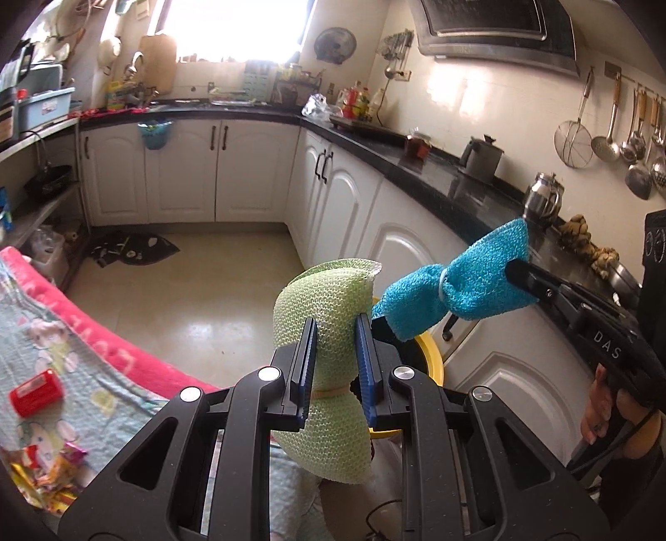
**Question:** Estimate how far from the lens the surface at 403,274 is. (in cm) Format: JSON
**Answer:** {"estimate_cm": 53.9}

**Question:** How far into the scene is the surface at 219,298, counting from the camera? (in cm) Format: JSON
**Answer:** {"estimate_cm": 105.1}

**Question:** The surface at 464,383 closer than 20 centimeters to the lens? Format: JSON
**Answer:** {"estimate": false}

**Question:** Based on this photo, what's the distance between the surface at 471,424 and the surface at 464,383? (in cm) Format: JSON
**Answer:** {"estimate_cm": 39.8}

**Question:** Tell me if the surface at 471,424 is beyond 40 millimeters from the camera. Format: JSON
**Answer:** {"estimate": true}

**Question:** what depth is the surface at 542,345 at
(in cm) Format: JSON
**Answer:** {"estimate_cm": 24.7}

